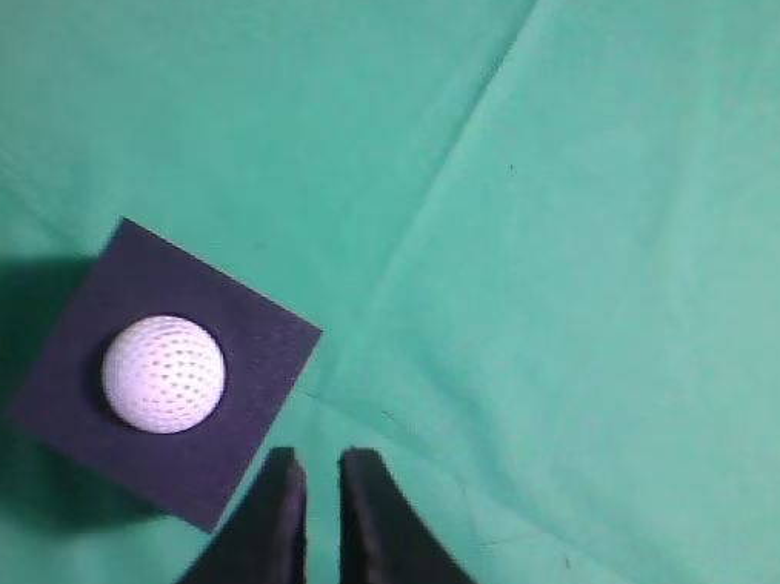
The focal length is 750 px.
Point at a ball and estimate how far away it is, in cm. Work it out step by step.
Position in the image: (162, 374)
Edges: (102, 374), (225, 374)
Apparent span = 225 − 102 = 123 px
True span ≈ 4.2 cm
Depth = focal length × true span ÷ apparent span = 750 × 4.2 ÷ 123 = 25.6 cm
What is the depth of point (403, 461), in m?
0.349
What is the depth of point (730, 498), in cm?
35.5
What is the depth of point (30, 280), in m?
0.350
